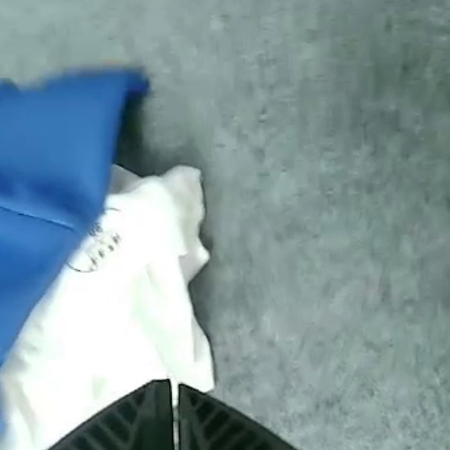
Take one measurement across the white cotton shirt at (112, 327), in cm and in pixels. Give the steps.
True size ~ 7.4 cm
Edges: (23, 327), (200, 327)
Apparent size = 200 - 23 = 177 px
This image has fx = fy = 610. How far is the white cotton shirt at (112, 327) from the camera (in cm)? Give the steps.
Depth = focal length * true size / apparent size = 610 * 7.4 / 177 = 25.5 cm
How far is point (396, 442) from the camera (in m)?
0.264
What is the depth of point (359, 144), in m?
0.252
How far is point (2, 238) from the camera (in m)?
0.258
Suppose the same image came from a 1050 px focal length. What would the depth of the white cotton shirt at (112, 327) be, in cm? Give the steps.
Depth = focal length * true size / apparent size = 1050 * 7.4 / 177 = 43.9 cm
